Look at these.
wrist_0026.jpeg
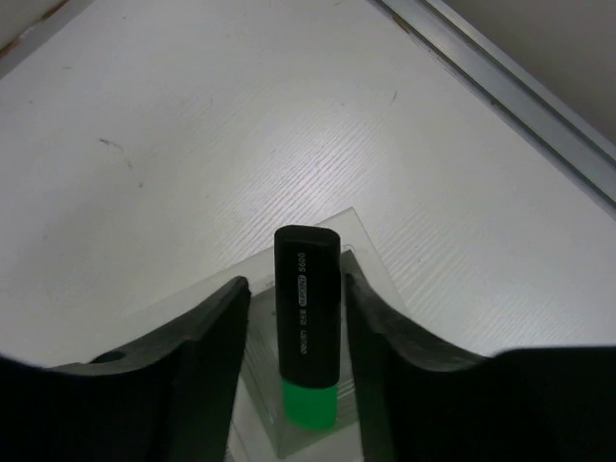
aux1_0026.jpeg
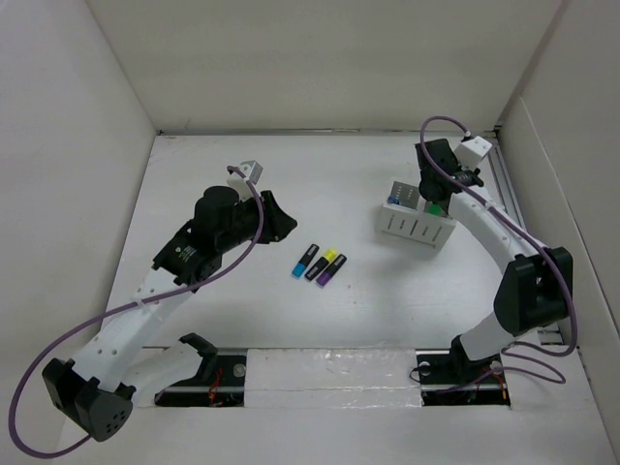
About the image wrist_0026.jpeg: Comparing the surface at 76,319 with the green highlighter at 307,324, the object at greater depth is the surface at 76,319.
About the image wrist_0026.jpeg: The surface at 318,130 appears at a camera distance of thirty-three centimetres.
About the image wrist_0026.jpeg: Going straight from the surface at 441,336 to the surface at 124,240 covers twenty-seven centimetres.
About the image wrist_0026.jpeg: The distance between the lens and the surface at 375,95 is thirty-four centimetres.
